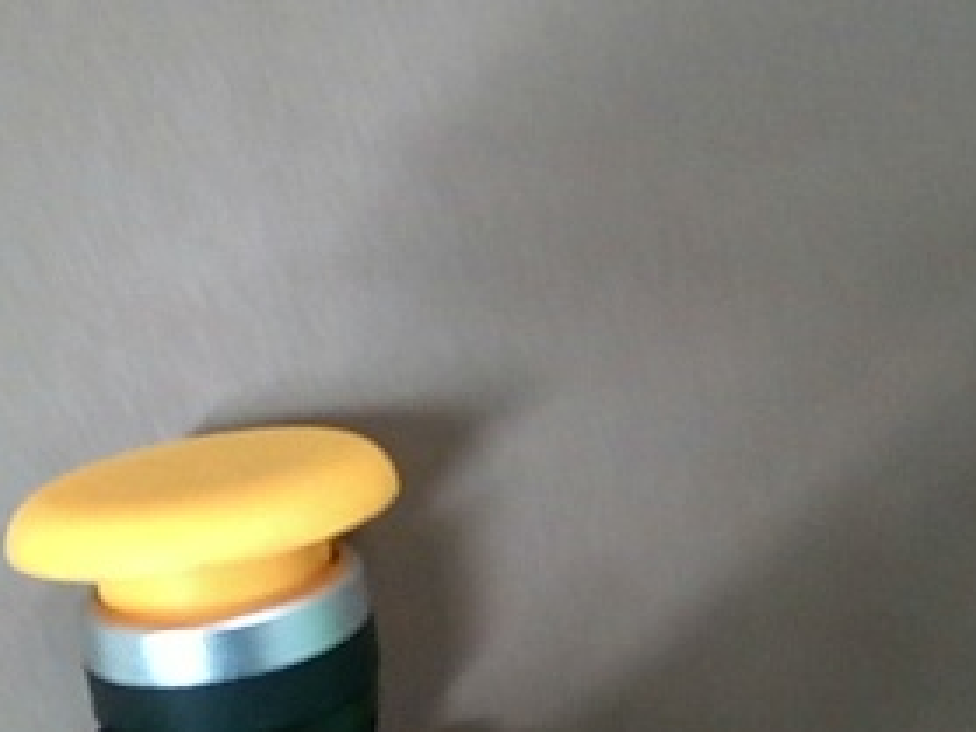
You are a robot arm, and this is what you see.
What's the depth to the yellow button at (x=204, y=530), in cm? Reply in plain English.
Seen from the camera, the yellow button at (x=204, y=530) lies at a depth of 13.0 cm.

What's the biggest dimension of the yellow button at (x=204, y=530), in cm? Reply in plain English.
The length of the yellow button at (x=204, y=530) is about 3.8 cm.

